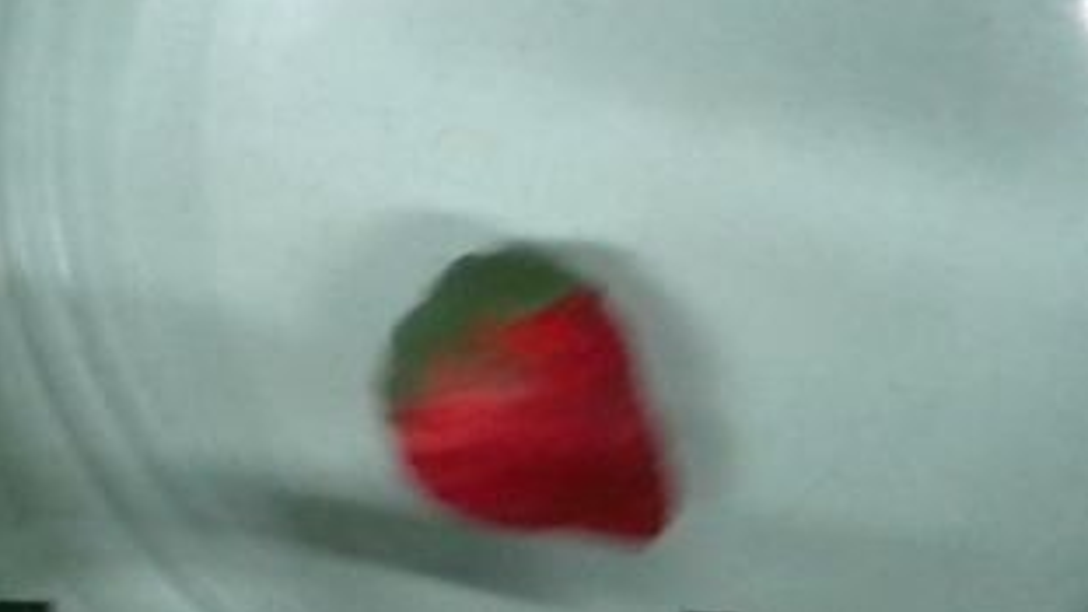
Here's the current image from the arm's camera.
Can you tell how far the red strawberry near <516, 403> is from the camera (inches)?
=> 6.5
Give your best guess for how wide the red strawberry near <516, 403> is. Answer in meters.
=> 0.030
